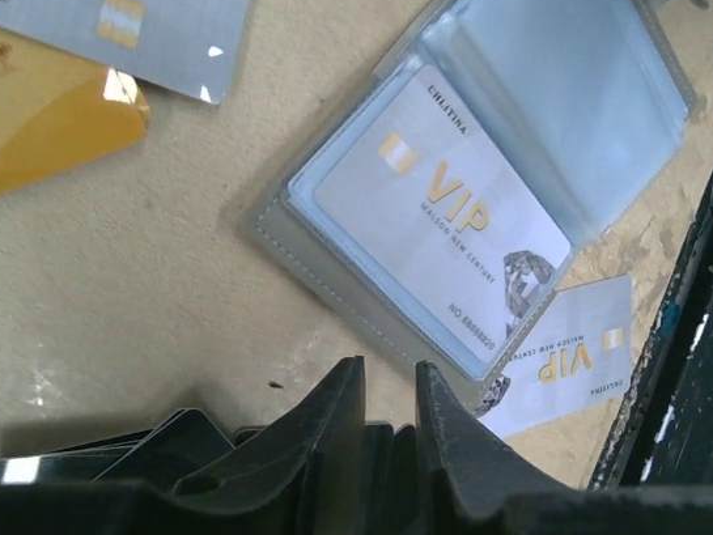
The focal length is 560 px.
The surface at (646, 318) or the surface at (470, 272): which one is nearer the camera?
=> surface at (470, 272)
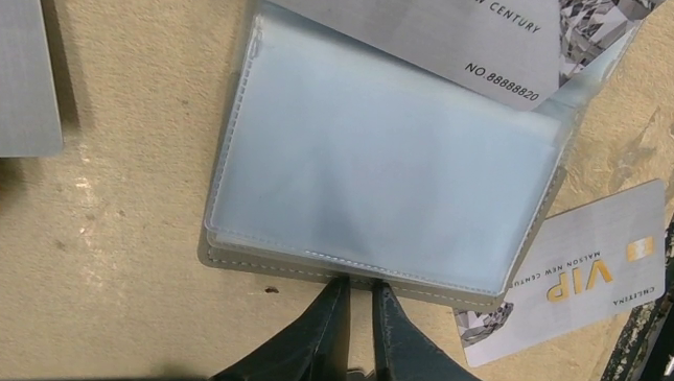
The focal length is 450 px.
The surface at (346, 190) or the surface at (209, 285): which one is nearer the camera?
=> surface at (346, 190)
